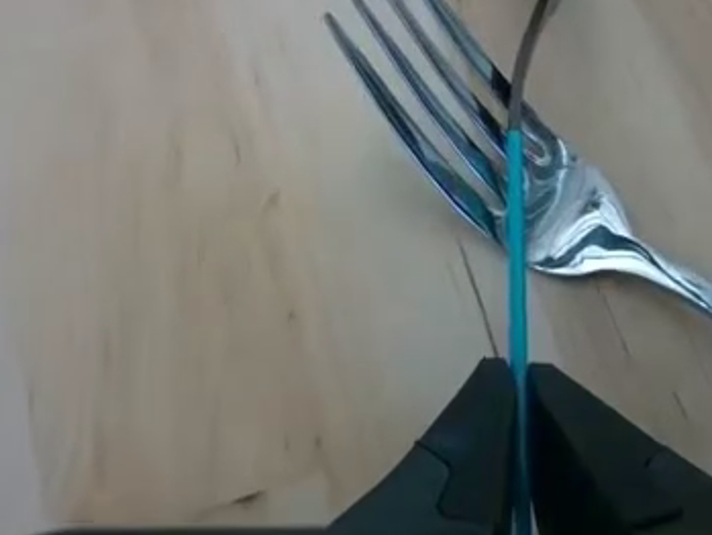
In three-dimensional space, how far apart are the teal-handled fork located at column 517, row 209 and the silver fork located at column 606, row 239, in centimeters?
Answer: Approximately 1.7 centimeters.
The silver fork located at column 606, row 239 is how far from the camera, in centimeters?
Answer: About 11.1 centimeters.
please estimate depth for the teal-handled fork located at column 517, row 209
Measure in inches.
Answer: It's 4.4 inches away.
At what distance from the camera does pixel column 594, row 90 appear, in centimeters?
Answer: Approximately 12.2 centimeters.
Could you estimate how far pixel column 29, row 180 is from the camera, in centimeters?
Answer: 12.3 centimeters.
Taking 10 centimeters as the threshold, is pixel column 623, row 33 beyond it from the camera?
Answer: Yes.
